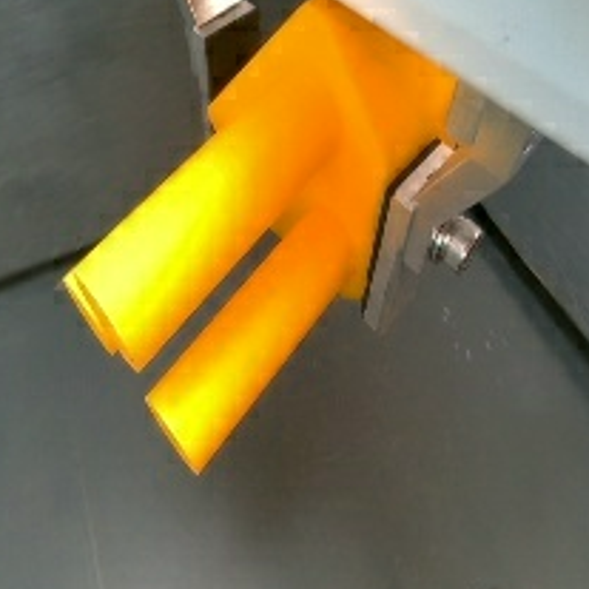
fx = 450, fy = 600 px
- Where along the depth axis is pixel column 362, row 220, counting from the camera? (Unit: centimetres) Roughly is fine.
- 12 cm.
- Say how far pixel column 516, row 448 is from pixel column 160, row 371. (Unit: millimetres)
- ~177 mm
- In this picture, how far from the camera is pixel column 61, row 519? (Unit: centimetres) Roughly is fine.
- Looks like 19 cm.
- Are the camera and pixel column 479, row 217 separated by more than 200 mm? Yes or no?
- Yes.
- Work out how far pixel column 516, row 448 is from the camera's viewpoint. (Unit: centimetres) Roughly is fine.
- I'd estimate 22 cm.
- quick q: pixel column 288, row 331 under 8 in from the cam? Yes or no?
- Yes.
